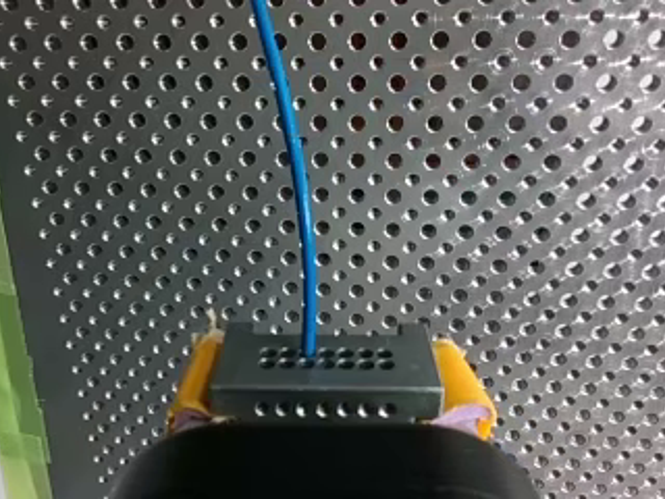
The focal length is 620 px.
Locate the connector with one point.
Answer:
(327, 385)

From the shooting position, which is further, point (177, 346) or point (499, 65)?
point (177, 346)

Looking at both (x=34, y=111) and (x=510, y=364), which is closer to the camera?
(x=34, y=111)

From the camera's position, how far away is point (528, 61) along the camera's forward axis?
1.014 ft

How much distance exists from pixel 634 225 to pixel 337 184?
159 mm

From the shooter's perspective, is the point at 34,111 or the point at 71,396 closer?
the point at 34,111

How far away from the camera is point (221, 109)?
1.101 ft

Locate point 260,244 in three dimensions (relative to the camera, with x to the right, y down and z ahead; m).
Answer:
(-0.042, -0.003, 0.367)

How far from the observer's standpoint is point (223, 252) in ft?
1.234

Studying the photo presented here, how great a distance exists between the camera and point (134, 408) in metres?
0.433

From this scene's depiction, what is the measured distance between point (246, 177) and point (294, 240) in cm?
4.5

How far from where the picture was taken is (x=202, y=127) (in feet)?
1.119

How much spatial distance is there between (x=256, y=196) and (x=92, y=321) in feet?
0.478

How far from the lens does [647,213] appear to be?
0.334 meters

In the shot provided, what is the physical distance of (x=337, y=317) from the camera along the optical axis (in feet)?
1.255

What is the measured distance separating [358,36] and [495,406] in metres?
0.239

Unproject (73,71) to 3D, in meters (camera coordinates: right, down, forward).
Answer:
(-0.138, -0.095, 0.336)

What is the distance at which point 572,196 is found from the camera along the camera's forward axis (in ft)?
1.097
